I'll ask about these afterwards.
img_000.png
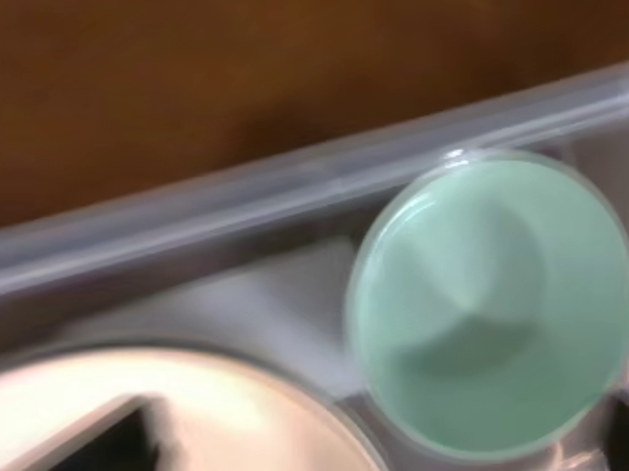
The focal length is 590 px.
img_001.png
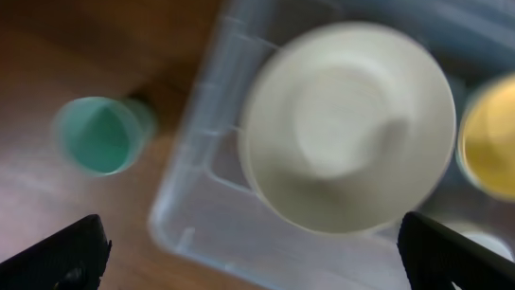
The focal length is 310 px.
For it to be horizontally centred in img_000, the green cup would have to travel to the left.
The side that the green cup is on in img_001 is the left.
